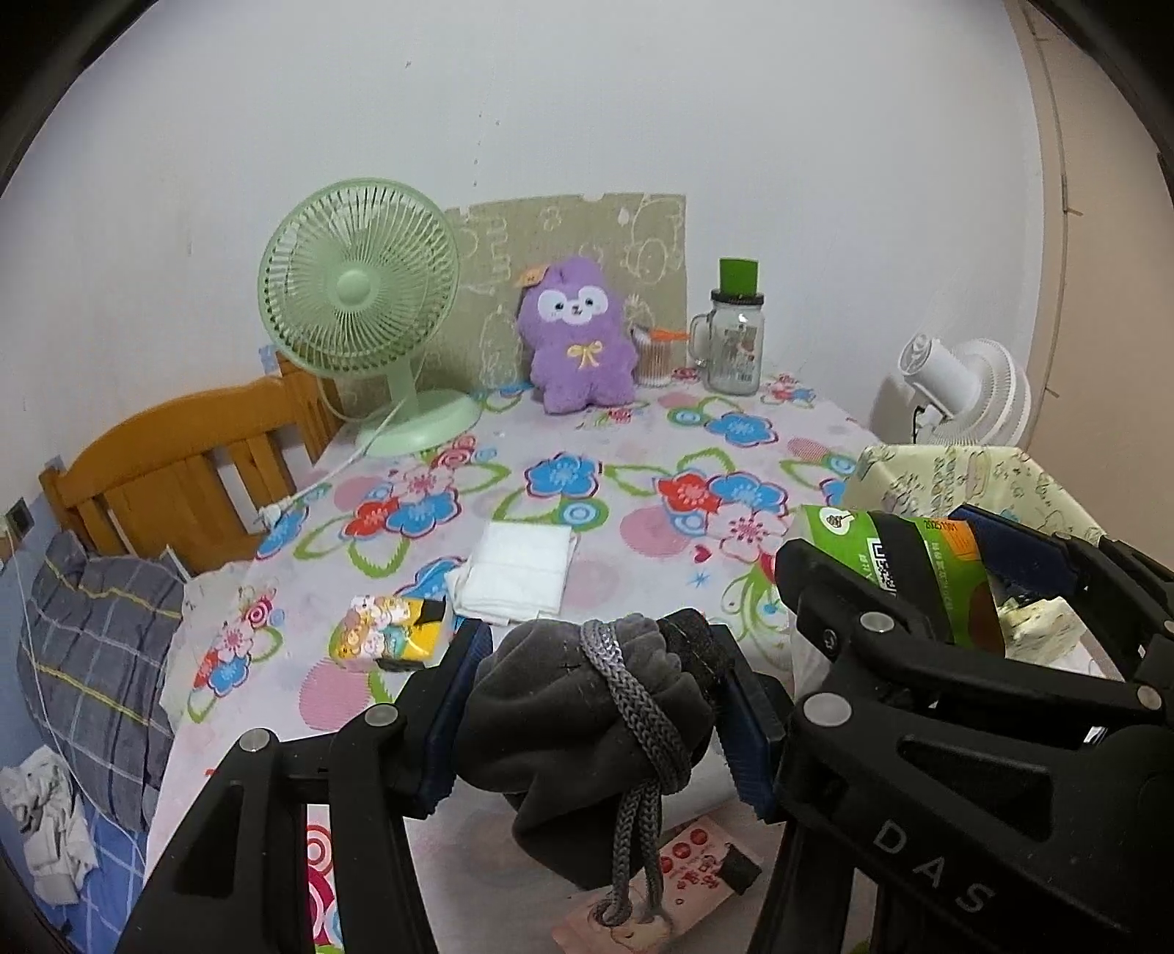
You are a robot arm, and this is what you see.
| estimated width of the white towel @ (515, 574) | 0.08 metres |
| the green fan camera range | 0.35 metres |
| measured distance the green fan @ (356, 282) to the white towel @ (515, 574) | 0.32 metres |
